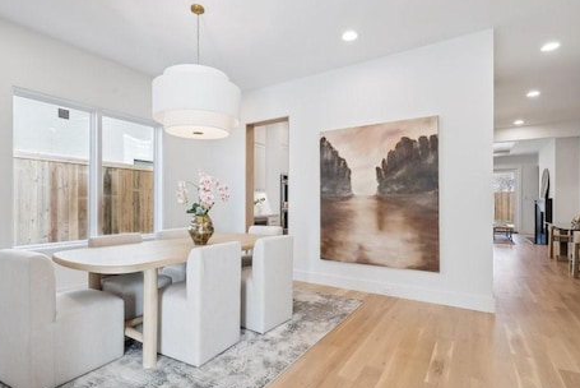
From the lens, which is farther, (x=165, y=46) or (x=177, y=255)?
(x=165, y=46)

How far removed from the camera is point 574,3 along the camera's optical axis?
9.41 ft

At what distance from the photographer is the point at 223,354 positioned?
7.00ft

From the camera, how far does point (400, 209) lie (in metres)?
3.62

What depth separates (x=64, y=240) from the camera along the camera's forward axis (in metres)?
3.58

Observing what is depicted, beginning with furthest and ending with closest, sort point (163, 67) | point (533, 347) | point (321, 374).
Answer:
point (163, 67), point (533, 347), point (321, 374)

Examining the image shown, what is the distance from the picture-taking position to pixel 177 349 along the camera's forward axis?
6.67ft

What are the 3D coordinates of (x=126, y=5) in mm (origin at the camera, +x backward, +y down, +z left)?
(-2933, -1659, 1456)

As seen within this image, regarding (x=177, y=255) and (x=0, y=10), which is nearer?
(x=177, y=255)

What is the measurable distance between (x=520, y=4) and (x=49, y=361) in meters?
4.36

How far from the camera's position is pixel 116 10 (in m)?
3.01

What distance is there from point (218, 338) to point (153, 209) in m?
2.91

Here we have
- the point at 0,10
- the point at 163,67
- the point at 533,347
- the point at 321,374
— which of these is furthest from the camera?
the point at 163,67

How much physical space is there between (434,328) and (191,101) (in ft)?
8.89

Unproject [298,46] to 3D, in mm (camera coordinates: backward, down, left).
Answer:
(-3676, -1627, -96)

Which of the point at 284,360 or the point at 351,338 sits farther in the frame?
the point at 351,338

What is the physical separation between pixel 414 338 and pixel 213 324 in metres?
1.59

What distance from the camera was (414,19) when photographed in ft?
10.3

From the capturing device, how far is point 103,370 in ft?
6.26

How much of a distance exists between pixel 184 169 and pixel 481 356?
423 cm

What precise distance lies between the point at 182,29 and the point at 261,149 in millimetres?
3010

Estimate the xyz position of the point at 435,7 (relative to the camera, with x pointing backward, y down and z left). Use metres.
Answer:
(-2.93, -1.62, -1.27)

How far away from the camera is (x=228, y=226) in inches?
203
